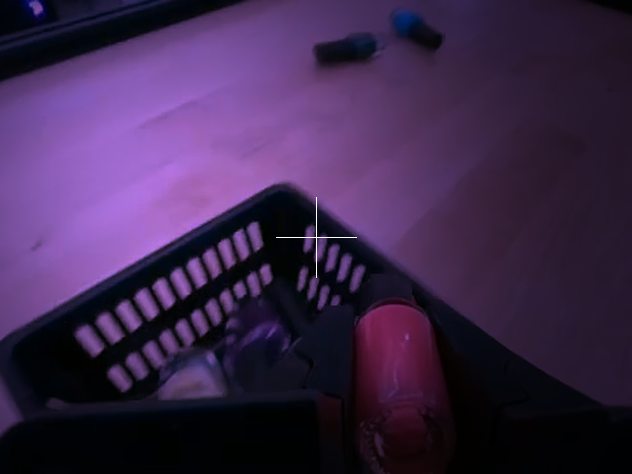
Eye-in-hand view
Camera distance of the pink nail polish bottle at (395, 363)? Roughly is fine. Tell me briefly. About 7 centimeters from the camera.
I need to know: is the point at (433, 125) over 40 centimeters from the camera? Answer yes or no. no
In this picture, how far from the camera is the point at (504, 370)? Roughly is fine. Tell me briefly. Maybe 7 centimeters.
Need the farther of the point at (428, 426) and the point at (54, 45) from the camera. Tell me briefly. Probably the point at (54, 45).
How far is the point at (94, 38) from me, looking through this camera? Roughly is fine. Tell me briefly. Estimated at 36 centimeters.
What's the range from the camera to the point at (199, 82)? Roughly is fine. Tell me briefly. Estimated at 33 centimeters.
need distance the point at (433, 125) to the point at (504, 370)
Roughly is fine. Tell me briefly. About 26 centimeters, straight-line.
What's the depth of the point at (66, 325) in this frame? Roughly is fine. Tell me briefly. Roughly 14 centimeters.
